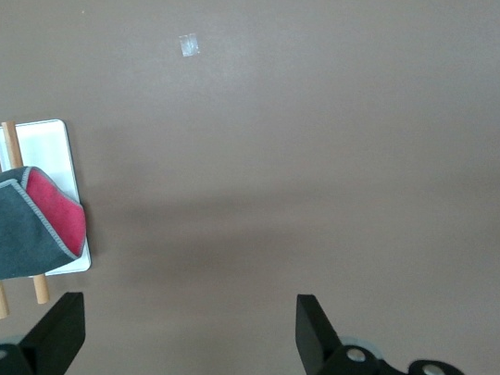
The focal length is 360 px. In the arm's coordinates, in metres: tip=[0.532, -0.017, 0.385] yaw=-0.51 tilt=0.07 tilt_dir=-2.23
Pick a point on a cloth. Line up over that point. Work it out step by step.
Cloth: at (25, 230)
Where the gripper would land: (211, 164)
Error right in the image: about -0.231 m
Error up in the image: about -0.059 m
Image right, in the arm's axes = (cos(yaw), sin(yaw)) = (cos(-0.51), sin(-0.51)) = (0.873, -0.488)
Image up, in the arm's axes = (-sin(yaw), cos(yaw)) = (0.488, 0.873)
Move = error right * image right + error up * image up = -0.231 * (0.873, -0.488) + (-0.059) * (0.488, 0.873) = (-0.230, 0.061) m
Target = tip + move = (0.532, -0.017) + (-0.230, 0.061) = (0.302, 0.044) m
Distance to move = sqrt((-0.230)^2 + 0.061^2) = 0.238 m
Lined up already (within 0.02 m)? 0.238 >= 0.02, so no
